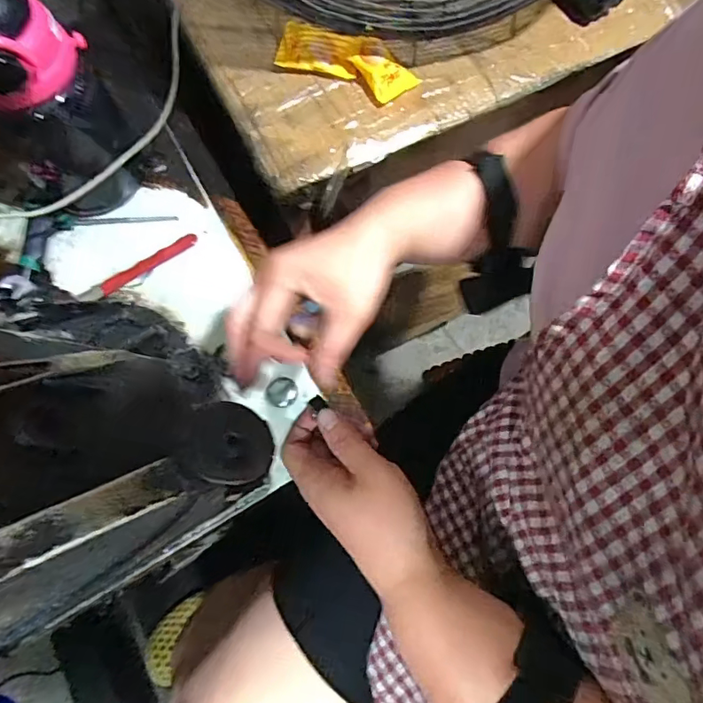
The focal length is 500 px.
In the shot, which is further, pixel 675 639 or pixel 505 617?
pixel 505 617

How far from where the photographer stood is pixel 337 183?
0.46m

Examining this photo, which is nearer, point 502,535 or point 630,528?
point 630,528

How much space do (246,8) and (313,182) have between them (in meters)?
0.20

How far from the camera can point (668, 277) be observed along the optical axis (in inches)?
8.17

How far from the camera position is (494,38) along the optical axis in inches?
19.10

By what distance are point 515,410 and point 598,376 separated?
0.14 meters

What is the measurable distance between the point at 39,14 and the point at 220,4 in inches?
8.16

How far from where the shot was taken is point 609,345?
0.23 metres

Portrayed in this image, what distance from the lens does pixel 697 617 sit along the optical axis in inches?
7.47

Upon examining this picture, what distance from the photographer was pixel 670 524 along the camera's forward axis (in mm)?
210

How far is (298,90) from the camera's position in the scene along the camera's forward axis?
0.47 m

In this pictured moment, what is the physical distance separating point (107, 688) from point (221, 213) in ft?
2.70

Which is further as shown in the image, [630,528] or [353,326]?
[353,326]

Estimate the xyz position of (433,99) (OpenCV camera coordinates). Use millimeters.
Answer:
(81, -247, 467)

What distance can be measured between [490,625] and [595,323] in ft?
0.59

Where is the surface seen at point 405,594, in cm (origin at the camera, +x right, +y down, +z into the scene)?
(3.2, 13.6, 28.9)

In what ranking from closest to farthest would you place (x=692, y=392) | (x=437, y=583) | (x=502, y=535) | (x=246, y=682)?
(x=692, y=392), (x=437, y=583), (x=502, y=535), (x=246, y=682)

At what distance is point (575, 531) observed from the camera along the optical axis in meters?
0.25

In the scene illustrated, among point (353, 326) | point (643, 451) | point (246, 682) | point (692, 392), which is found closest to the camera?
point (692, 392)

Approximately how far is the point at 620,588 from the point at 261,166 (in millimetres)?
411

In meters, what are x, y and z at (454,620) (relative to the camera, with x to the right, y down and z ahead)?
(0.058, 0.148, 0.284)

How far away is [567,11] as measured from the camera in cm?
48.9
